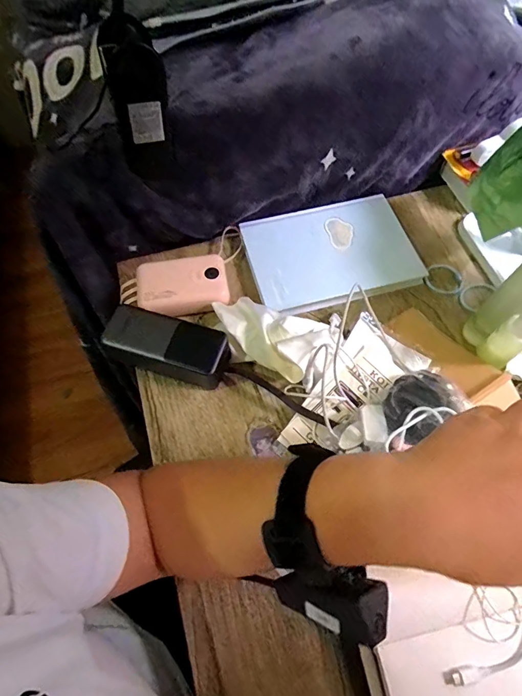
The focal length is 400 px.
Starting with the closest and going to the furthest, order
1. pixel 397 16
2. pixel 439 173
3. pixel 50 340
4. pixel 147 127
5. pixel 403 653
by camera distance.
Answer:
pixel 403 653 < pixel 147 127 < pixel 397 16 < pixel 439 173 < pixel 50 340

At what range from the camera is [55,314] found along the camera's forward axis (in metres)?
1.310

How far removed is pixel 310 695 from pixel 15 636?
0.828 feet

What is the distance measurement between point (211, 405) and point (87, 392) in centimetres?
98.2

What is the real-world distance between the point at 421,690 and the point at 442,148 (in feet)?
2.007

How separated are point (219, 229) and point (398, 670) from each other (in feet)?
1.632

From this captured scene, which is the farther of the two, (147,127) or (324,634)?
(147,127)

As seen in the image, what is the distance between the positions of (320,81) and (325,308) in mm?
247

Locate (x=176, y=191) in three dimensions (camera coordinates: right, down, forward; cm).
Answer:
(-10.3, -19.2, 48.9)

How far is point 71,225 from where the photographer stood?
48.1cm

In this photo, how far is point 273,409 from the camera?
0.444 m

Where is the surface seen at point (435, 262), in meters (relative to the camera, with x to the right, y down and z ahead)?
(0.233, -0.114, 0.531)

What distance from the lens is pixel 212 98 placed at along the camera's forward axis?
41.5cm

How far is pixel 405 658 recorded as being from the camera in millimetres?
318

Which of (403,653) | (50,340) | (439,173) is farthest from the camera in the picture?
(50,340)

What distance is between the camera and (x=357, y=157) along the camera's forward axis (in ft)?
1.646

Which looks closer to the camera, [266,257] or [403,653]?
[403,653]

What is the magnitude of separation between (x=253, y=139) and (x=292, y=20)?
0.616 feet

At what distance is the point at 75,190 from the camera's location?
444 millimetres

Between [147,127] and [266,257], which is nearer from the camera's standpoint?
[147,127]

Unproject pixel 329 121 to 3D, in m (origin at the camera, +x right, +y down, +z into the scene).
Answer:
(0.078, -0.258, 0.453)

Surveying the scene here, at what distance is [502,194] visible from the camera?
447 millimetres

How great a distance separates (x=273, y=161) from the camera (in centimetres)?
48.1
